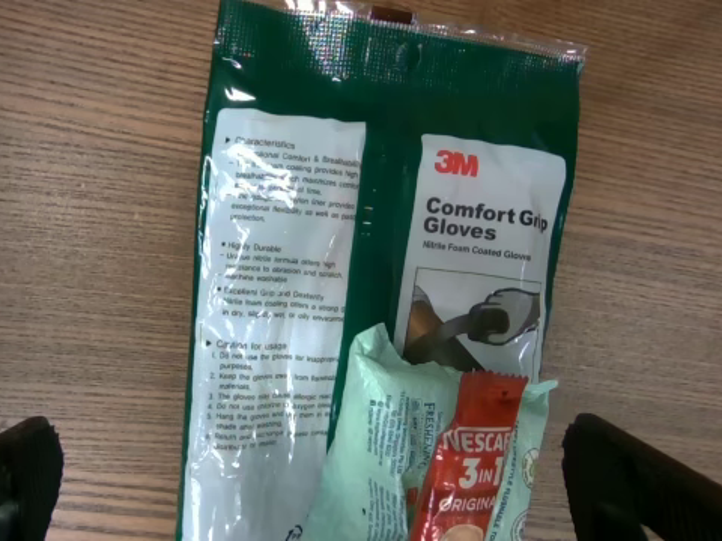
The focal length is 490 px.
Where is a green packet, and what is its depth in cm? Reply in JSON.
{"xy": [393, 119], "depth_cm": 17.1}
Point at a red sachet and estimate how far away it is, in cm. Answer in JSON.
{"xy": [462, 480], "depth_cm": 13.1}
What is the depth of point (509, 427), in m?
0.140
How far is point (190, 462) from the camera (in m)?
0.165
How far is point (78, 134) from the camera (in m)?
0.168
